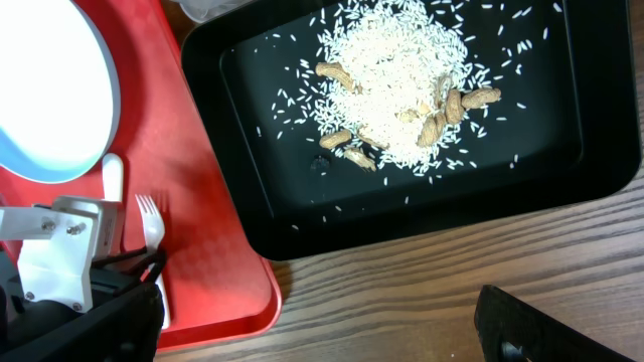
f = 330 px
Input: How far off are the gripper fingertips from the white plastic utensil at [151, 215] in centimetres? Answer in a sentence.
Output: Measured from the fingertips, the white plastic utensil at [151, 215] is 28 centimetres away.
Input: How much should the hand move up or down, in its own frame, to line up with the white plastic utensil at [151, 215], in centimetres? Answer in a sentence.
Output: The TCP, moving up or down in the end effector's frame to center on the white plastic utensil at [151, 215], needs to go 9 centimetres down.
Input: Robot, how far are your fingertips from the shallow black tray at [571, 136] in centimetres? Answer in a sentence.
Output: The shallow black tray at [571, 136] is located 24 centimetres from the end effector's fingertips.
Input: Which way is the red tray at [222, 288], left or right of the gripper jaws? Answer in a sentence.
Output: Measured against the claw, the red tray at [222, 288] lies left.
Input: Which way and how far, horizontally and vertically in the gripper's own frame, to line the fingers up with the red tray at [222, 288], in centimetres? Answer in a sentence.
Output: In gripper coordinates, pointing the fingers straight at the red tray at [222, 288] calls for a shift of 10 centimetres left and 16 centimetres down.
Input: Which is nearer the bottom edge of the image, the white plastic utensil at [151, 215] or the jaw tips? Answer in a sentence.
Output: The jaw tips are nearer the bottom of the image than the white plastic utensil at [151, 215].
